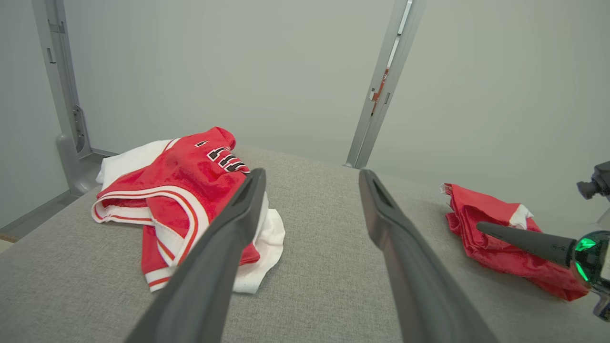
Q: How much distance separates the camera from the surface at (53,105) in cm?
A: 56
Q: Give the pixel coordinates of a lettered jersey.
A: (191,181)
